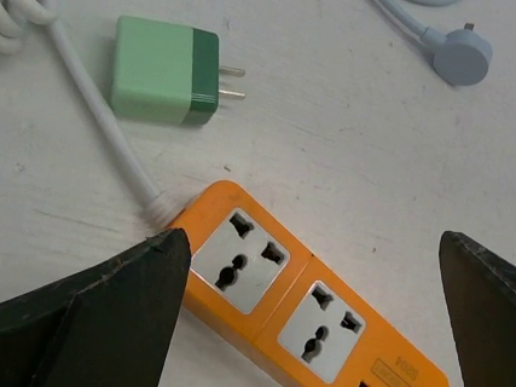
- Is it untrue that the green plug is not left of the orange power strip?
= yes
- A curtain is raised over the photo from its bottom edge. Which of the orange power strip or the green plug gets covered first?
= the orange power strip
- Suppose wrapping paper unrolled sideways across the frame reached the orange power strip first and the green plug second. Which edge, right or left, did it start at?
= right
